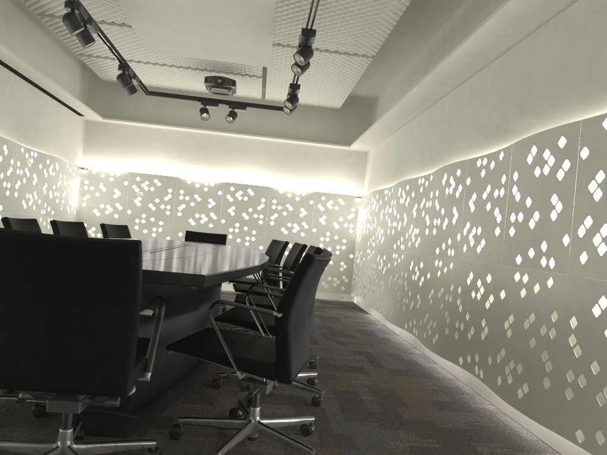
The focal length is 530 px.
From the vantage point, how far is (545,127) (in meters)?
2.60

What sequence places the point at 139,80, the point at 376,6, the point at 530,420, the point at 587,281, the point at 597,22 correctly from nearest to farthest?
the point at 587,281 < the point at 597,22 < the point at 530,420 < the point at 376,6 < the point at 139,80

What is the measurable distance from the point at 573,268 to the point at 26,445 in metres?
2.08

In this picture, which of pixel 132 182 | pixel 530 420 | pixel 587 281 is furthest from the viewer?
pixel 132 182

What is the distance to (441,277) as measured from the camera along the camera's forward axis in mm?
3681

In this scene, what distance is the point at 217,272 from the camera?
185 cm

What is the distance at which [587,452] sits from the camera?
2058 millimetres

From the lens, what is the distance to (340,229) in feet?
22.7

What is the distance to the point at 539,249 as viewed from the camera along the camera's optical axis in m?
2.45

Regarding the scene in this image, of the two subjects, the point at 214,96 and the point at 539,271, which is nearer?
the point at 539,271

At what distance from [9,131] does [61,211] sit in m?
1.46

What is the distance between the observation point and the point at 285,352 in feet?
5.82

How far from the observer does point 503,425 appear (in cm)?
253

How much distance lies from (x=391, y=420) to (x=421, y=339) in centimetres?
157

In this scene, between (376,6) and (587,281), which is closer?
(587,281)

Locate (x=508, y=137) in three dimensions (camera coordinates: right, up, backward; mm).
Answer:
(1169, 516, -2999)

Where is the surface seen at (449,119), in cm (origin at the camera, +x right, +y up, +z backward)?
(111, 82, -400)

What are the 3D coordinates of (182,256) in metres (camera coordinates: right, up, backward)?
(-0.58, -0.14, -2.53)

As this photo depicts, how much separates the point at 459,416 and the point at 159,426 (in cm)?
144

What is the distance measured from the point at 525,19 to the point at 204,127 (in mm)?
4894

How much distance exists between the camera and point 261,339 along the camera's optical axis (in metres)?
2.11

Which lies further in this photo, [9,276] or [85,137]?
[85,137]

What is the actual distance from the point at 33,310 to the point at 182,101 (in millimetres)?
5807
